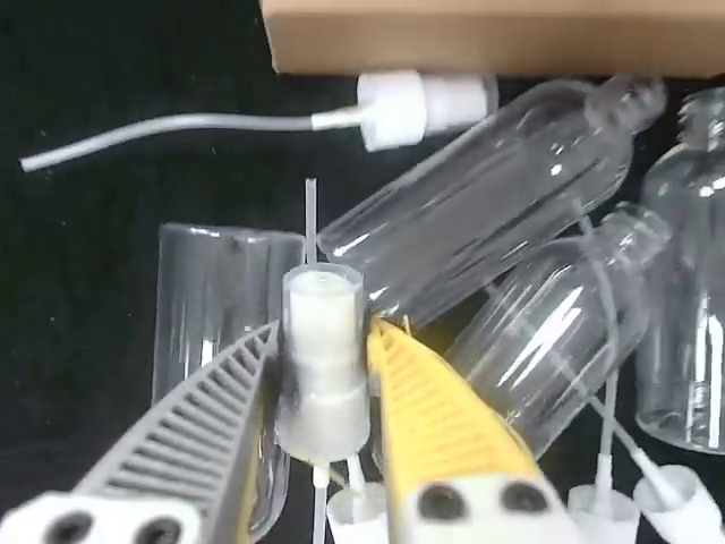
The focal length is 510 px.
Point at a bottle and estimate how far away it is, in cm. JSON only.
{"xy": [461, 218], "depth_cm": 17.1}
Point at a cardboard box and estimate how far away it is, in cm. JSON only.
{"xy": [318, 36], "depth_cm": 14.6}
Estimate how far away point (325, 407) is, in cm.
12.1
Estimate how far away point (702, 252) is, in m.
0.177
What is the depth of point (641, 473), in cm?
19.5
